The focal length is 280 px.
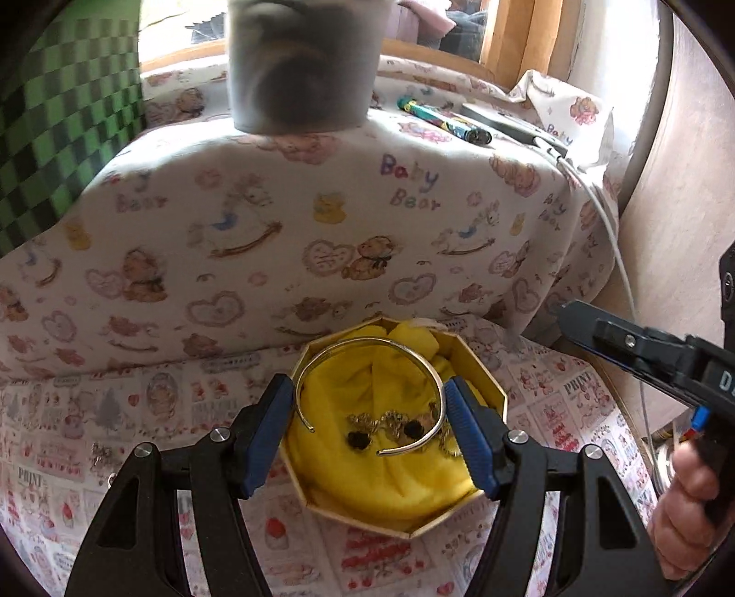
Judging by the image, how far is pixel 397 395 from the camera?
0.543 feet

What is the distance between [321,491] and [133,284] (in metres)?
0.147

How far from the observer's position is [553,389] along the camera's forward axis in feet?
0.691

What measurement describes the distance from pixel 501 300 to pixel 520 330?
3.7 cm

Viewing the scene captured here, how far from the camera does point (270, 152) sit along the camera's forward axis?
99 millimetres

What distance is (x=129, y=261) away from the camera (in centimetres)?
10.5

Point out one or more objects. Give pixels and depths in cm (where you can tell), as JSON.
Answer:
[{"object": "grey tub", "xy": [299, 64]}, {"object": "silver open bangle", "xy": [367, 342]}, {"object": "wall", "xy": [679, 183]}, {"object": "green checkered box", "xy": [60, 137]}, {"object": "lighter", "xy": [440, 120], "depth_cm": 14.7}, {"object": "gold octagonal box", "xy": [498, 394], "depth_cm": 14.1}]

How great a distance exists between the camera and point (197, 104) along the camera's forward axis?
0.447 feet

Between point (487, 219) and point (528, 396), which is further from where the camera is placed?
point (528, 396)

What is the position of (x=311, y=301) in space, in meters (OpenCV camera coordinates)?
(-0.034, -0.003, 0.175)

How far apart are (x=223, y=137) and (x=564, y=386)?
31.9 cm

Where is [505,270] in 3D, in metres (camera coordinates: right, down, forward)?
(0.114, -0.029, 0.210)

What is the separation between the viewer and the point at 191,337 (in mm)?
162

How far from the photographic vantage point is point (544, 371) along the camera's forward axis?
0.745 ft

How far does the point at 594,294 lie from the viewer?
23.3 centimetres

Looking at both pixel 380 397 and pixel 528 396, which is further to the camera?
pixel 528 396

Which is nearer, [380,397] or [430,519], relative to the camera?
[430,519]

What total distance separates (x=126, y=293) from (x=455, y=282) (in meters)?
0.222
